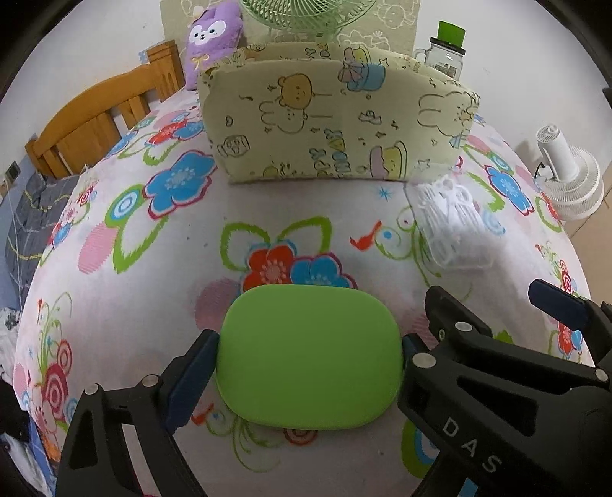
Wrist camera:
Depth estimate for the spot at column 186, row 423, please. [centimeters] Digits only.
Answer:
6.7
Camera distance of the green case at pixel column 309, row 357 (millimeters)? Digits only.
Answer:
102
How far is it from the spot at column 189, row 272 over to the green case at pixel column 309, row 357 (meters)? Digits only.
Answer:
0.096
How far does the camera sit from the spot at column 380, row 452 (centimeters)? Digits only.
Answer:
8.9
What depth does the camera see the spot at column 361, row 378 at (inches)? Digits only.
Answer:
3.8
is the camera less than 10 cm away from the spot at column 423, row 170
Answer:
No.
